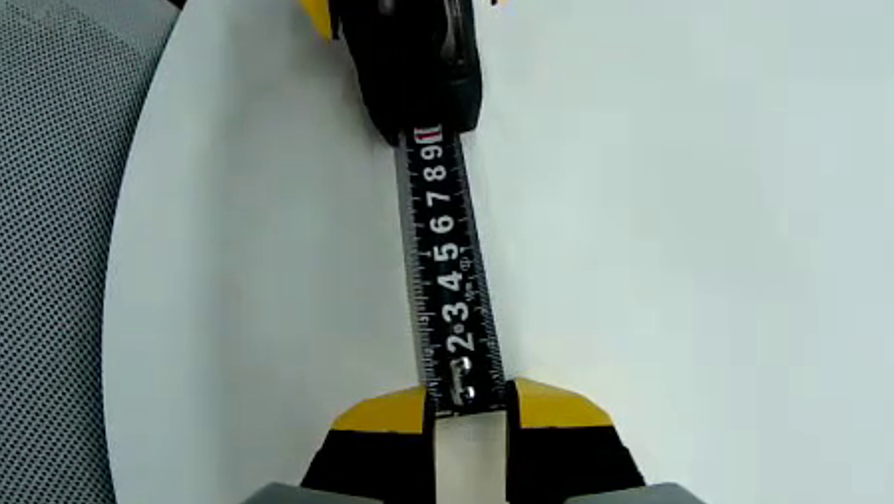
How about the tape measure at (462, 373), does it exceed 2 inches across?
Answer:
no
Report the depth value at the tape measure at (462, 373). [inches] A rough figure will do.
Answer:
It's about 4 inches away.
